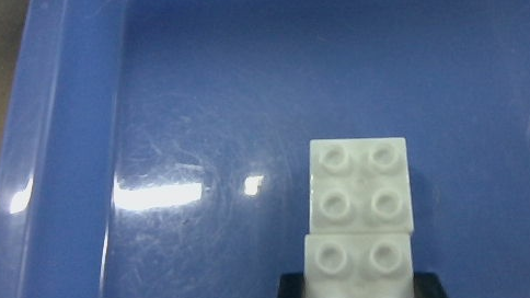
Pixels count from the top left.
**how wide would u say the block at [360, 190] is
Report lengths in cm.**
I'd estimate 3.1 cm.

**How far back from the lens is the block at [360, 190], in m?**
Estimated at 0.161 m.

